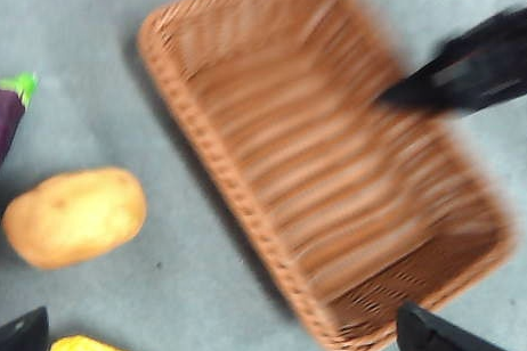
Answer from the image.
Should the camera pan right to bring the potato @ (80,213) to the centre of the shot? no
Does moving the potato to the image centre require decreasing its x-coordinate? no
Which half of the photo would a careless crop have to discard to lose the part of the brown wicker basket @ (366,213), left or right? right
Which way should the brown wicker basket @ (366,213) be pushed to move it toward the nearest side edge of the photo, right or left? right
